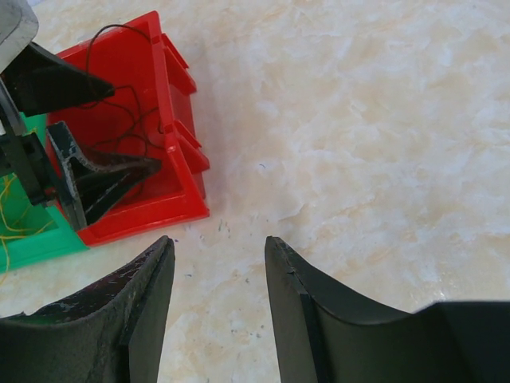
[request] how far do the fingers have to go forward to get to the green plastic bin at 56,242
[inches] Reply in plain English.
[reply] The fingertips would draw even with the green plastic bin at 56,242 after a forward move of 3.5 inches.
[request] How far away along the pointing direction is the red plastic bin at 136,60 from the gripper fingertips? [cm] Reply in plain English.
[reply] The approach-axis offset between the TCP and the red plastic bin at 136,60 is 23.7 centimetres.
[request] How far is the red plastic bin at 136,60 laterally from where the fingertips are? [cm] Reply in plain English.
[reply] With respect to the gripper tips, the lateral displacement of the red plastic bin at 136,60 is 8.7 centimetres left.
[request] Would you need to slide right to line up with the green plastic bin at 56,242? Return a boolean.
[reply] false
